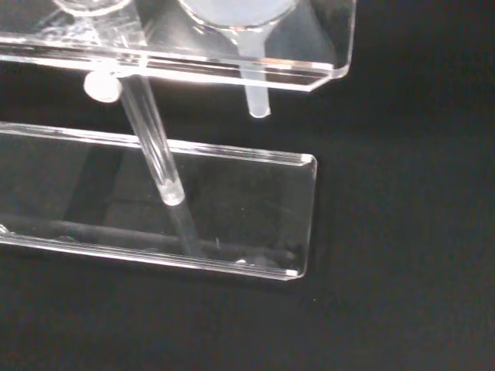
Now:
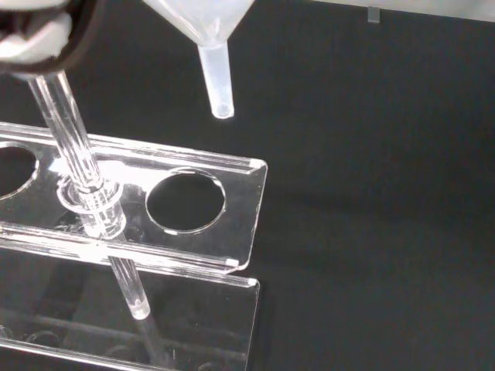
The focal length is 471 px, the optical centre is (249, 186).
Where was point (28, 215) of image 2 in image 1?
[2, 17]
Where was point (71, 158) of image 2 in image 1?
out of view
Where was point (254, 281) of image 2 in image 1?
[310, 158]
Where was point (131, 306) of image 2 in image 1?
[161, 187]
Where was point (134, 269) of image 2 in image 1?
[163, 134]
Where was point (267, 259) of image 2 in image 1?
[322, 132]
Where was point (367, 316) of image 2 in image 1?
[454, 192]
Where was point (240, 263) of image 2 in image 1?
[336, 67]
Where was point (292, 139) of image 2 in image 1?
out of view
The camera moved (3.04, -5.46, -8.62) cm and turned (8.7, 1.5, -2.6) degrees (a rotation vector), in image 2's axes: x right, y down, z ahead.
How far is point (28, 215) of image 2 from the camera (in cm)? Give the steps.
In image 1: (2, 17)
Lens distortion: small
Without the rotation = (2, 17) rotated by (-8.7, -1.5, 2.6) degrees = (3, 82)
Shift in y = 82 - 215 = -133 px
Pixels from centre = 82 - 186 = -104 px
Depth = (focal length * move down - pixels from centre * move ahead) / shift = (471 * (-5.46) - (-104) * (-8.62)) / (-133) = (-2571.66 - 896.48) / (-133) = -3468.14 / (-133) = 26.1 cm
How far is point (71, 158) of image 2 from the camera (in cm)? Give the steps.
In image 1: out of view, so can't triangulate
Depth ≈ 25.7 cm
